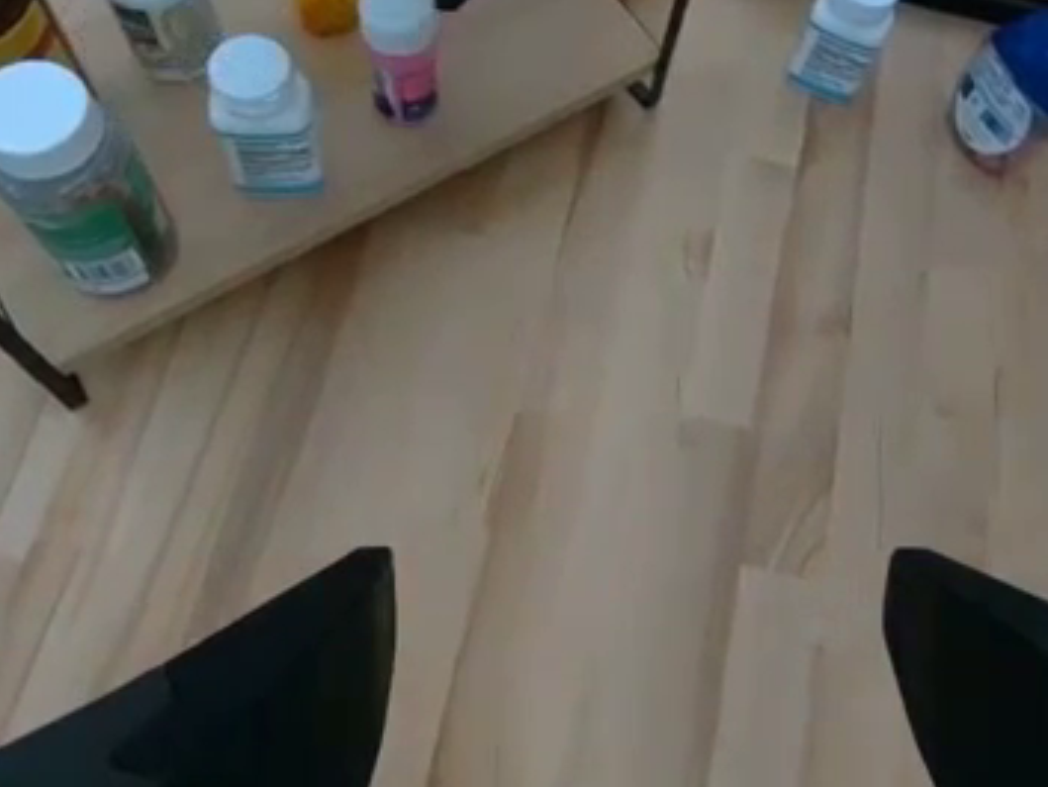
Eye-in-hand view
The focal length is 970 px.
(1) Estimate the white-capped bottle at (259, 87)'s real width, not how big it looks in the image. Use a full sentence.
Solution: The physical width of the white-capped bottle at (259, 87) comes out to 4.9 cm.
(2) distance from the shelf board at (544, 40) to the pink bottle at (399, 4)? Use a full sentence.
Solution: The pink bottle at (399, 4) lies at a distance from the shelf board at (544, 40) of about 12.3 cm.
(3) How long do you think the white-capped bottle at (259, 87) is? Use a full sentence.
Solution: Along its longest axis, the white-capped bottle at (259, 87) measures 8.6 cm.
(4) Checking: how far is the white-capped bottle at (259, 87) from my camera right now? Use a full sentence.
Solution: The white-capped bottle at (259, 87) is at a depth of 46.1 cm.
(5) From this vantage point, how far off is the shelf board? Use a full sentence.
Solution: The depth at the shelf board is 59.1 cm.
